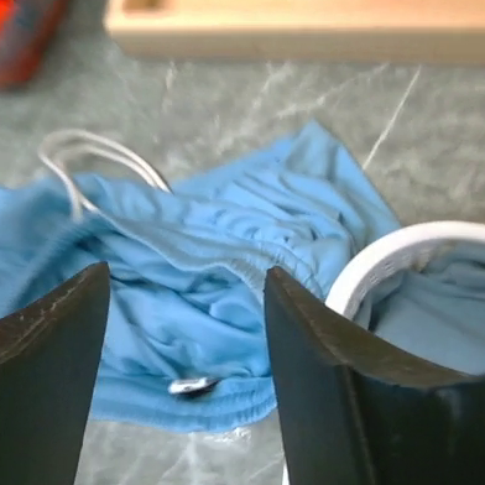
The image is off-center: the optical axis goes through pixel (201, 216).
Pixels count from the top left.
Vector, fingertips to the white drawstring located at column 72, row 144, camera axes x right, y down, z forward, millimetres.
(-118, -88, 314)
